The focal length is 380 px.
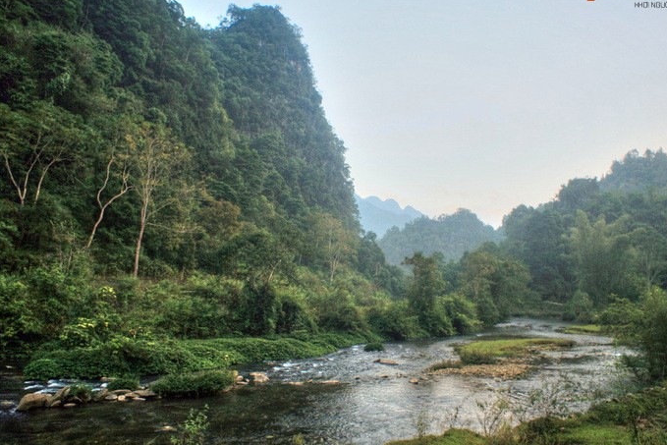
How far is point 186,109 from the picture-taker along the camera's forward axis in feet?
162

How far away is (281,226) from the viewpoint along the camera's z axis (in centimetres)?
5289

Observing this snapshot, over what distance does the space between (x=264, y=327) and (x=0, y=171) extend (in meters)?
19.2

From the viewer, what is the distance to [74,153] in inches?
1106

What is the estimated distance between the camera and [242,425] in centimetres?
1072

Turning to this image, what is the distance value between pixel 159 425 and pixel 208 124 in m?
47.9

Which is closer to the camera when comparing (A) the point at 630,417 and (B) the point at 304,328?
(A) the point at 630,417

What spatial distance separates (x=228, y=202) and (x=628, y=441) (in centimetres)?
3725

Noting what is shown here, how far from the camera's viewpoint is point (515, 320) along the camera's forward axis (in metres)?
54.8

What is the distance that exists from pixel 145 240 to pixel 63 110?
11.3m

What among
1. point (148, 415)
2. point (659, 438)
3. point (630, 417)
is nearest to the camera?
point (659, 438)

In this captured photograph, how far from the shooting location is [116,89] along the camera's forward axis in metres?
39.1

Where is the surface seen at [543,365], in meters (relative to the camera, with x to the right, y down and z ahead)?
(11.64, 7.98, 20.05)

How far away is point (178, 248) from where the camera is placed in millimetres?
33867

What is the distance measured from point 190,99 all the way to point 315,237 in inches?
1032

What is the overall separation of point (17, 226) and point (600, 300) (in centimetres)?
6344

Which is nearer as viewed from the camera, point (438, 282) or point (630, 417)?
point (630, 417)

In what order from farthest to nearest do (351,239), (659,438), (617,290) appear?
1. (351,239)
2. (617,290)
3. (659,438)

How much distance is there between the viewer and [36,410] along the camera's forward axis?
11.2 metres

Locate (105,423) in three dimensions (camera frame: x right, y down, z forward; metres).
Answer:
(-6.31, 5.62, 10.37)

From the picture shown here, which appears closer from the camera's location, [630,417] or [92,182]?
[630,417]

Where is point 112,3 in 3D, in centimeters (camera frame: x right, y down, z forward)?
(-2512, -2476, 4559)

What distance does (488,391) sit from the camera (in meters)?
14.8
